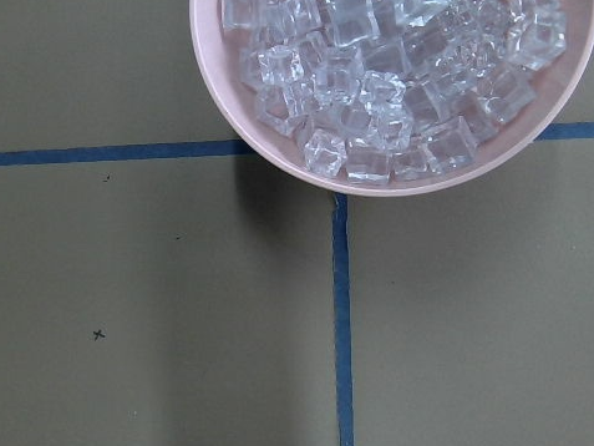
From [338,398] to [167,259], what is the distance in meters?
0.15

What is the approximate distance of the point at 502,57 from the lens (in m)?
0.32

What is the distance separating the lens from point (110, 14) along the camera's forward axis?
16.11 inches

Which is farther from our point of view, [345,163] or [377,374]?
[377,374]

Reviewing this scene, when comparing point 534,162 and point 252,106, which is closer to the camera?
point 252,106

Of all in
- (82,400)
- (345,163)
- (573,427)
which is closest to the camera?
(345,163)

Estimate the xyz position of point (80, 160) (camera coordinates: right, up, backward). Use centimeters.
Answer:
(-15.2, 4.4, -40.4)

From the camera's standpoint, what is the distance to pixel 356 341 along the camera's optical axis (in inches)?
14.79

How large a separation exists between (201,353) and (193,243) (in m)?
0.07

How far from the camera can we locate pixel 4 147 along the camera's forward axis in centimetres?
41.0

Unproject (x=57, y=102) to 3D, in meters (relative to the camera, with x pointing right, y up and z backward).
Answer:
(-0.170, 0.085, -0.408)

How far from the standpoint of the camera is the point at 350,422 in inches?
14.66

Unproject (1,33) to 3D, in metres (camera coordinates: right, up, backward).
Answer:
(-0.213, 0.137, -0.416)

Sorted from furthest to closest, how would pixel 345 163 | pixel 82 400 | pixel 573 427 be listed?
pixel 82 400
pixel 573 427
pixel 345 163

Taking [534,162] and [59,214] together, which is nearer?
[534,162]

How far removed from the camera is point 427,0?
316 millimetres

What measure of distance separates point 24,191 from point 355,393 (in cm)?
26.9

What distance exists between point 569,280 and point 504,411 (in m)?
0.09

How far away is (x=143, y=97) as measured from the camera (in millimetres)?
402

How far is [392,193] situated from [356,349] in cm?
13.1

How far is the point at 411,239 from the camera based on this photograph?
14.84 inches

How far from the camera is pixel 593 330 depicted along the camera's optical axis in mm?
362

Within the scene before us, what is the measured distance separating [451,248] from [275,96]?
0.15 meters
